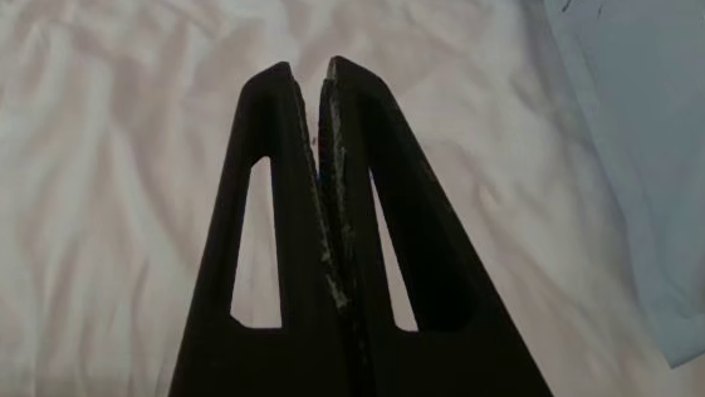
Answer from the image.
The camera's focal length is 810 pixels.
How far is it from pixel [190, 84] over to pixel [76, 11]?
[A] 114 millimeters
[B] 53 millimeters
=> A
What is the distance between the camera and pixel [76, 11]?
[A] 208 millimeters
[B] 130 millimeters
[C] 533 millimeters
[D] 333 millimeters
=> C
Estimate how far from the lens pixel [190, 84] is.
[A] 492 millimeters
[B] 4987 millimeters
[C] 2304 millimeters
[D] 1065 millimeters
=> A
